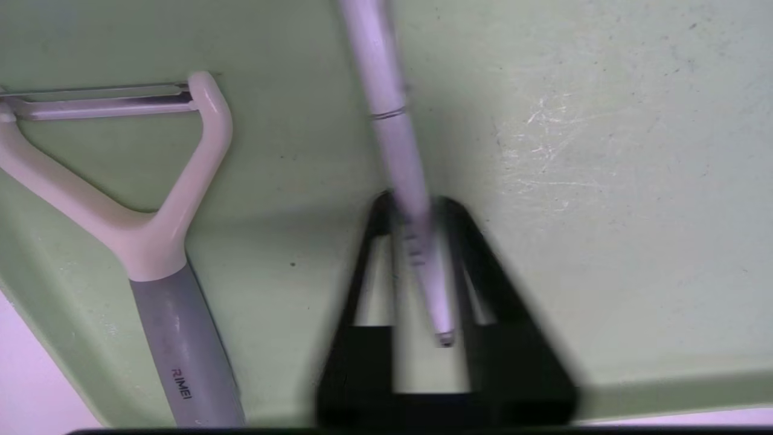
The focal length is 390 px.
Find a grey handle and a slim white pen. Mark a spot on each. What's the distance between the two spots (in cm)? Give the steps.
Grey handle: at (181, 333), depth: about 12.6 cm
Slim white pen: at (369, 29), depth: about 9.7 cm
Difference in the image plane: about 10.5 cm
Depth difference = 12.6 - 9.7 = 2.9 cm
Straight-line distance = sqrt(difference in the image plane^2 + depth difference^2) = sqrt(10.5^2 + 2.9^2) = 10.9 cm
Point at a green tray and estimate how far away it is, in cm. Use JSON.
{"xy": [592, 101], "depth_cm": 11.1}
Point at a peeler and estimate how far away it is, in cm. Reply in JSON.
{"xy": [143, 236], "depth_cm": 11.3}
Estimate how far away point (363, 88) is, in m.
0.11
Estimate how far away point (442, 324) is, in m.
0.17
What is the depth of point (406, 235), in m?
0.15
